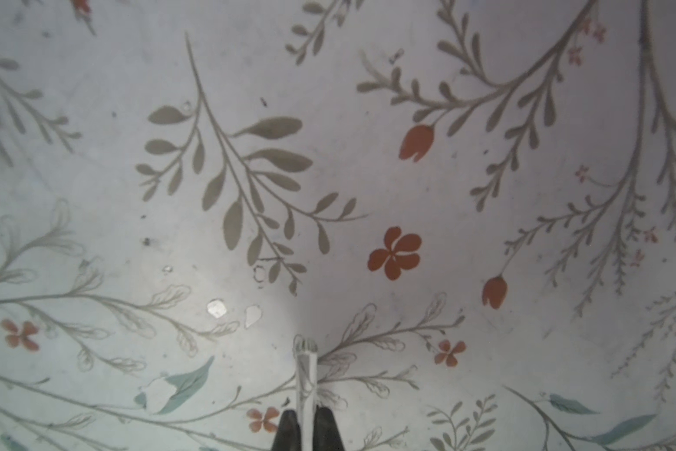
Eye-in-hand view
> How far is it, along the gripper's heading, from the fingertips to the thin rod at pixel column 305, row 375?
Approximately 1.8 centimeters.
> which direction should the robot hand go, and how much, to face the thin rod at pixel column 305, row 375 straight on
0.0 centimeters left; 0.2 centimeters up.
